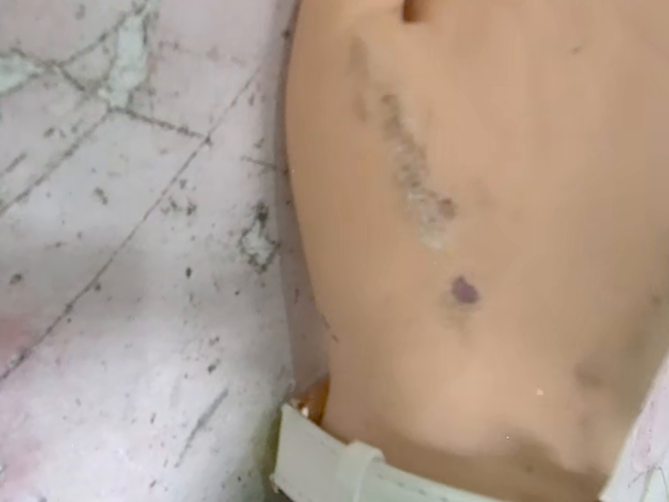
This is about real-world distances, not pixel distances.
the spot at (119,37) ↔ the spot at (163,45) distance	0.008 meters
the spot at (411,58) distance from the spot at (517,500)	0.079 meters
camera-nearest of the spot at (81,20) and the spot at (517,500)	The spot at (81,20)
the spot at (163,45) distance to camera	0.102 meters
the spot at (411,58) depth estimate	0.118 meters
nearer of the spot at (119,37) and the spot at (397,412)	The spot at (119,37)
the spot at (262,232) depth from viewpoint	0.129 meters
